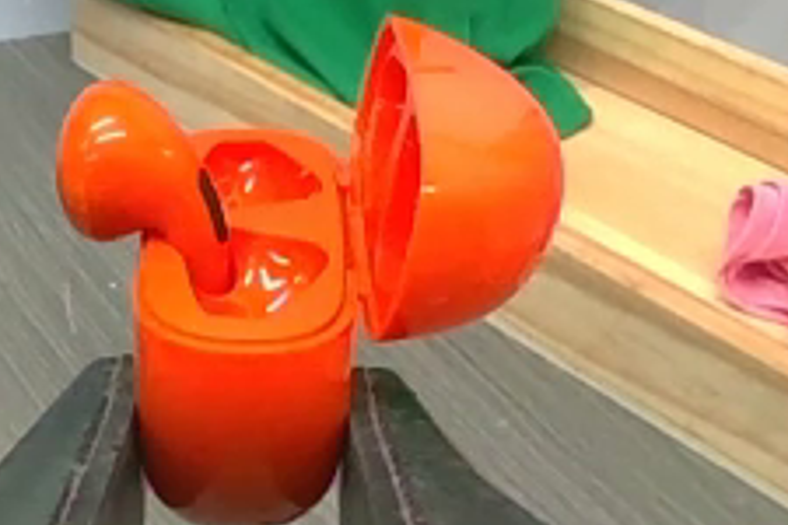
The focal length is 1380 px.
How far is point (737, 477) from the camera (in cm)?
49.7
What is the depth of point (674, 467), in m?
0.498
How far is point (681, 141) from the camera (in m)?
0.709
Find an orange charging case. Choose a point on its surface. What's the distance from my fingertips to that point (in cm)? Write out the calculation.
Where the fingertips would meet: pixel (241, 394), depth ≈ 14.9 cm
Orange charging case: pixel (415, 232), depth ≈ 11.5 cm
Forward = object depth − fingertip depth = 11.5 − 14.9 = -3.4 cm
Right of the fingertips ≈ 1.5 cm
Down from the fingertips ≈ -1.8 cm
Total distance = √(forward² + right² + down²) = √((-3.4)² + 1.5² + (-1.8)²) = 4.1 cm
